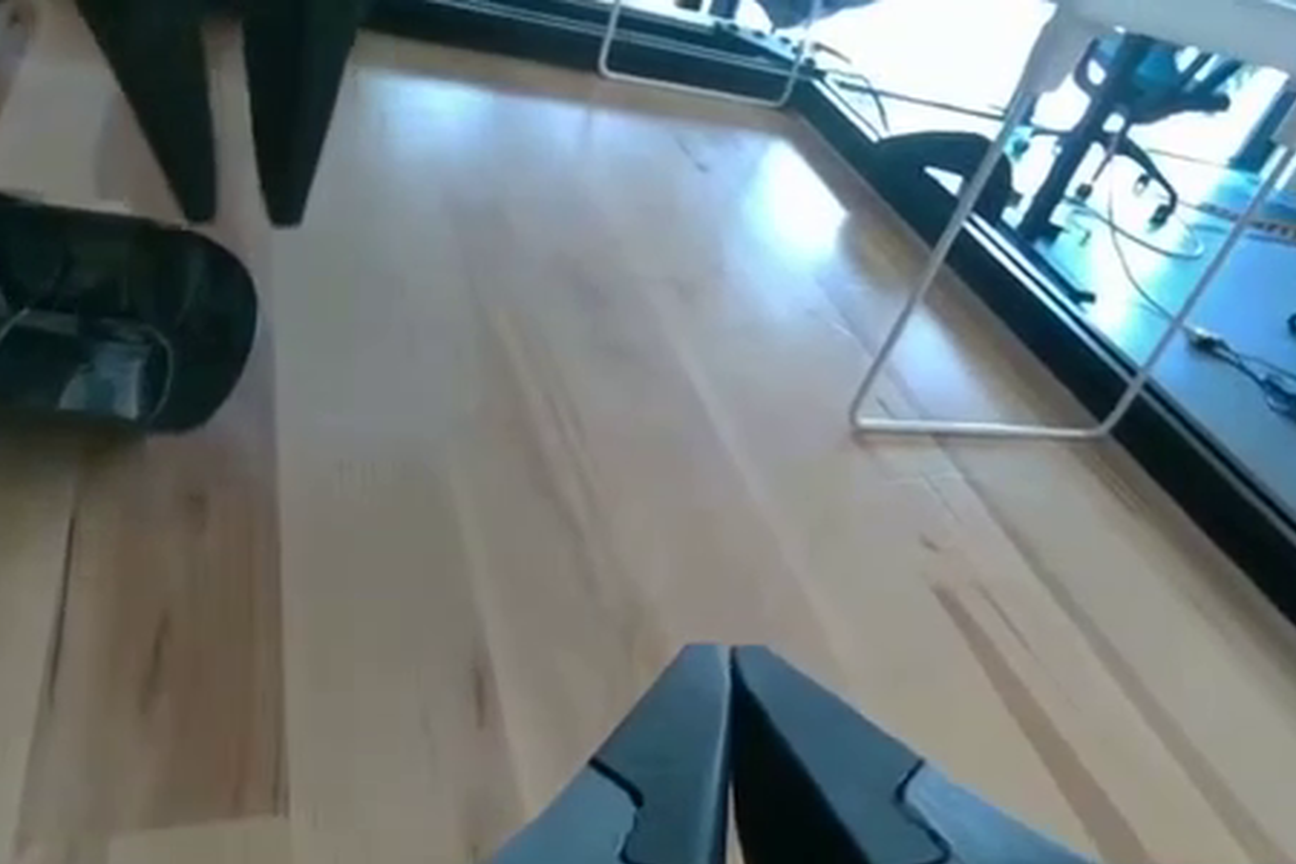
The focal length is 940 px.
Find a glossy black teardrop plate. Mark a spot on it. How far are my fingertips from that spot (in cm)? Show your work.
Where the fingertips would meet: at (740, 676), depth: about 10.9 cm
Glossy black teardrop plate: at (38, 306), depth: about 21.1 cm
Forward = object depth - fingertip depth = 21.1 - 10.9 = 10.2 cm
Right of the fingertips: about -15.0 cm
Down from the fingertips: about -6.7 cm
Total distance = sqrt(forward^2 + right^2 + down^2) = sqrt(10.2^2 + (-15.0)^2 + (-6.7)^2) = 19.3 cm
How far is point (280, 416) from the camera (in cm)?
25.2
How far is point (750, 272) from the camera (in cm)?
40.3
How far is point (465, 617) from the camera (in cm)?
21.9
